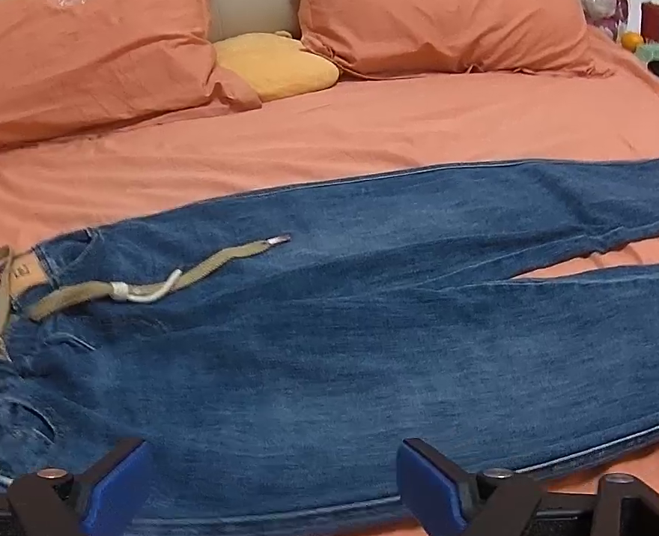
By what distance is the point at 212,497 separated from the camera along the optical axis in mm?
339

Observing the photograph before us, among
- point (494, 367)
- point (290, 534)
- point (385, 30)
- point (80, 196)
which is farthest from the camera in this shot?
point (385, 30)

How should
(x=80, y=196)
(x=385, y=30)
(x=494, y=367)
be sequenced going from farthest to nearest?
(x=385, y=30) → (x=80, y=196) → (x=494, y=367)

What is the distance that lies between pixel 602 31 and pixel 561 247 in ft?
3.239

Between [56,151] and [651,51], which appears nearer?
[56,151]

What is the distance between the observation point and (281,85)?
0.932 metres

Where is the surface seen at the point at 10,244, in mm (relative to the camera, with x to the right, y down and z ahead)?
(-383, -36, 593)

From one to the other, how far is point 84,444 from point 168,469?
0.065m

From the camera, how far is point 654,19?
1.377 metres

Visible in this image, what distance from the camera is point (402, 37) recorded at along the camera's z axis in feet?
3.258

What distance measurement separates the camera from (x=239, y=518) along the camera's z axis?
0.320 meters

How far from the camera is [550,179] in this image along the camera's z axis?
26.39 inches

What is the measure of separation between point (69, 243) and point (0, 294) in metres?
0.102

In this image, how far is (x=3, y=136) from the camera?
0.800m

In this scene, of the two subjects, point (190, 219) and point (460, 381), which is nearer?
point (460, 381)

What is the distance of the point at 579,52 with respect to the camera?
3.669 ft

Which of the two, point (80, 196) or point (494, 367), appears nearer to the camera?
point (494, 367)

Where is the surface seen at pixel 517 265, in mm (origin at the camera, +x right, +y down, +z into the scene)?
(191, -5, 542)

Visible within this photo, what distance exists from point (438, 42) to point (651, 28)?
0.929 meters

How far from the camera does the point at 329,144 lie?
77.1cm

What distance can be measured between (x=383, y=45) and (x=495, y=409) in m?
0.792

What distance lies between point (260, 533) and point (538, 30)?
3.676 ft

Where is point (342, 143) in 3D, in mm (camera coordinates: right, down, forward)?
(20, -177, 776)
